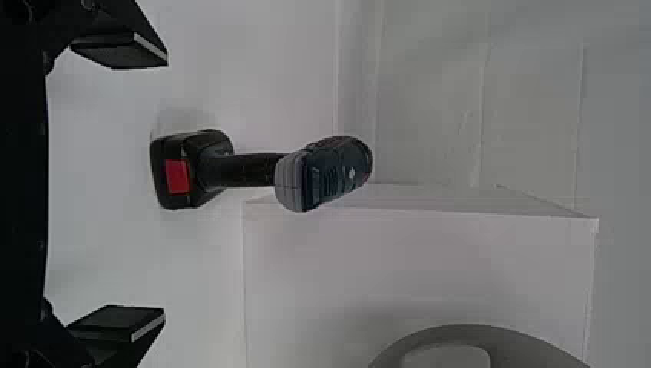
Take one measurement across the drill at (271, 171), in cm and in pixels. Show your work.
Actual span ≈ 18.6 cm
Opposite edges: (152, 169), (370, 174)
Apparent span = √((370 - 152)² + (174 - 169)²) = 218 px
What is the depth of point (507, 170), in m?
0.892
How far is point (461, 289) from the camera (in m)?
0.379
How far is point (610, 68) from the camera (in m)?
0.816
